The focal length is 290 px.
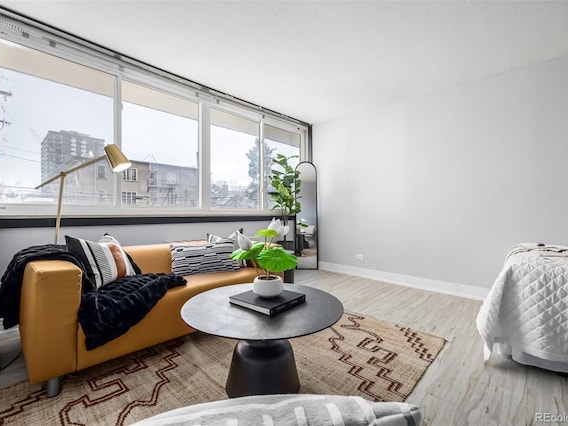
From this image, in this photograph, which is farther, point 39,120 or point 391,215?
point 391,215

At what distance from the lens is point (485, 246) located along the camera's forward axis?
3262mm

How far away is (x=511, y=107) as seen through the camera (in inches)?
122

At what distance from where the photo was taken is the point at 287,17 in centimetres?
228

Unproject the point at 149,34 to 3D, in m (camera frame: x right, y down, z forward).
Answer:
(-1.17, -1.56, 2.49)

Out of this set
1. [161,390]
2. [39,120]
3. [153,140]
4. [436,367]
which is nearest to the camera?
[161,390]

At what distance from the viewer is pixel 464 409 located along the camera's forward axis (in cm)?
144

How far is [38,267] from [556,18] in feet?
13.1

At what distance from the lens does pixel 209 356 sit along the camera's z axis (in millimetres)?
1915

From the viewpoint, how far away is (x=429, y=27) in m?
2.40

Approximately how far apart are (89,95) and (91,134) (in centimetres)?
38

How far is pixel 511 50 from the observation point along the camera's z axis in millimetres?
2738

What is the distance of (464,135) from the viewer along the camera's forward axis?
134 inches

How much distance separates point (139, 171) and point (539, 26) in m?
3.87

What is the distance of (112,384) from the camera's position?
5.25 feet

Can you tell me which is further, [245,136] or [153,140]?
[245,136]

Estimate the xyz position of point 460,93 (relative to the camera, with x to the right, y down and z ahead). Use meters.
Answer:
(2.08, -1.41, 3.43)

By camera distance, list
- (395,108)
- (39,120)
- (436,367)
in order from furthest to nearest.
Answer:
1. (395,108)
2. (39,120)
3. (436,367)

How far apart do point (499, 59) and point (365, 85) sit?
4.28ft

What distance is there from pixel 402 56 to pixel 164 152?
8.94ft

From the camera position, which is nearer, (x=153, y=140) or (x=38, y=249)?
(x=38, y=249)

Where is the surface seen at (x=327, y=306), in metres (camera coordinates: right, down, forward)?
(0.23, 0.50, 1.55)

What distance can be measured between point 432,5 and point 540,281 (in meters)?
2.04
